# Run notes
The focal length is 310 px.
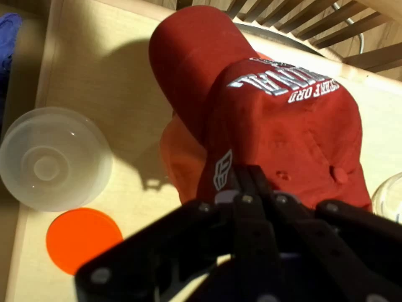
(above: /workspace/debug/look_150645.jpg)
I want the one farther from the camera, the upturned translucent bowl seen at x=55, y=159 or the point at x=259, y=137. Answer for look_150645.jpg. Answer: the upturned translucent bowl seen at x=55, y=159
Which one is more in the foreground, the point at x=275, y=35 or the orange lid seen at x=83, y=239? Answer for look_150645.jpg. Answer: the orange lid seen at x=83, y=239
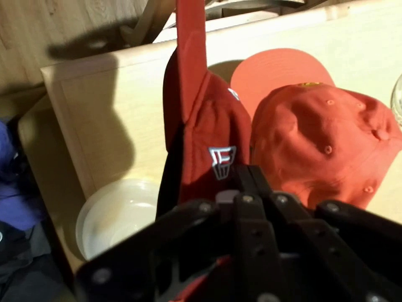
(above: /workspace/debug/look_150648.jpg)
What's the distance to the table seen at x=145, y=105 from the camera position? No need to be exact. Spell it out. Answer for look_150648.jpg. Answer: fifty-four centimetres
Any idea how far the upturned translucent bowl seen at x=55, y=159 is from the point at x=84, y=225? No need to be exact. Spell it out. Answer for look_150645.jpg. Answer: sixteen centimetres
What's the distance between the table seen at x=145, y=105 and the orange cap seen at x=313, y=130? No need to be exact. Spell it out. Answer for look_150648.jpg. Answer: thirty centimetres
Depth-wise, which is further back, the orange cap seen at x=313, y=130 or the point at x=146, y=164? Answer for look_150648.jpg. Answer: the point at x=146, y=164
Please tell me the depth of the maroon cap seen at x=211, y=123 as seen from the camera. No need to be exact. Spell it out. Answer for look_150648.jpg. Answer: eighteen centimetres
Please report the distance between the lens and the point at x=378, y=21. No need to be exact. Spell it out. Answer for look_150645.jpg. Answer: fifty-four centimetres
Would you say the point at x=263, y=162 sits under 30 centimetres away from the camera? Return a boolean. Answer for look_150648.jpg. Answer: false
